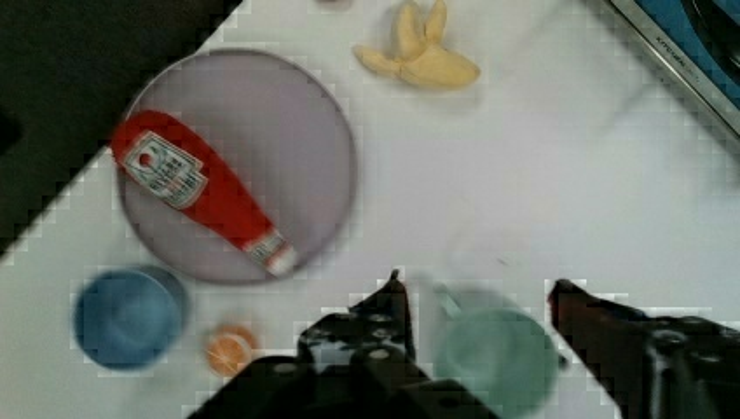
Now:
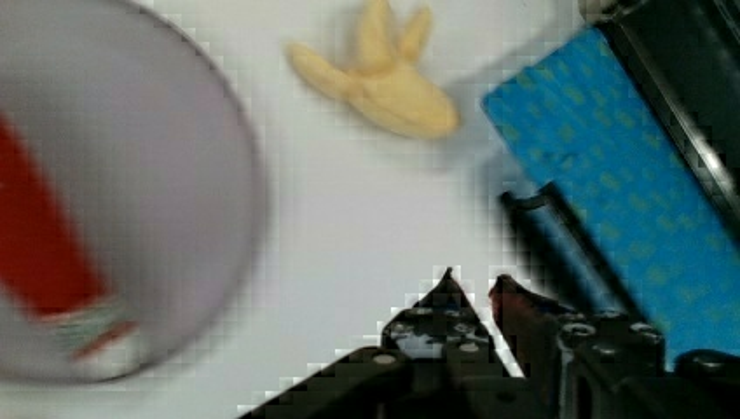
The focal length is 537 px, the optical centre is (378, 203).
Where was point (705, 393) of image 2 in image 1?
on the gripper
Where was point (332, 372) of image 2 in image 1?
on the gripper
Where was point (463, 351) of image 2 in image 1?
on the gripper
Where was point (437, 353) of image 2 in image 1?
on the gripper
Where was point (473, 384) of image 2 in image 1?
on the gripper
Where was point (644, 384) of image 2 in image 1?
on the gripper
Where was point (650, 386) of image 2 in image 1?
on the gripper
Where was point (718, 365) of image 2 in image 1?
on the gripper
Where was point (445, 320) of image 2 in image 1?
on the gripper
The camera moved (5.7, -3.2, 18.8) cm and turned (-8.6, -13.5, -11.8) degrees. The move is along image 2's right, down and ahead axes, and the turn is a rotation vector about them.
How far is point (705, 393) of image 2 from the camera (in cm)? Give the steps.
Match in image 1: it moves with the camera, so can't triangulate
Depth ≈ 8.9 cm
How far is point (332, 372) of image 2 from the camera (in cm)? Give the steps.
Match in image 1: it moves with the camera, so can't triangulate
Depth ≈ 10.2 cm
